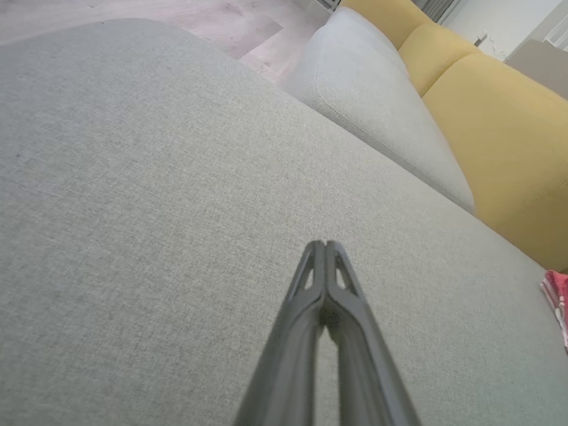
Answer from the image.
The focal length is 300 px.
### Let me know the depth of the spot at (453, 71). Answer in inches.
55.7

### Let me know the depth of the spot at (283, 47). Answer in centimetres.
194.8

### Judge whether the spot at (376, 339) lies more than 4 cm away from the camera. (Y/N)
Y

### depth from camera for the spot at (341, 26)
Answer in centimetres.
145.2

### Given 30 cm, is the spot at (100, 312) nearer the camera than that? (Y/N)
Y

